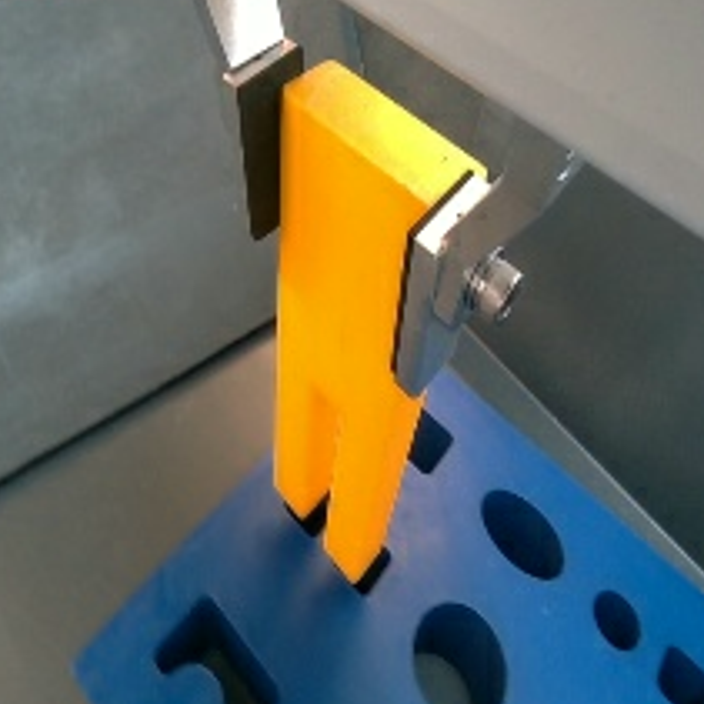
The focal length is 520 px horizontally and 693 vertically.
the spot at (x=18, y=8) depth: 314 mm
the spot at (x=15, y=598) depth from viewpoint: 264 mm
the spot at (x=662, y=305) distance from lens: 328 mm
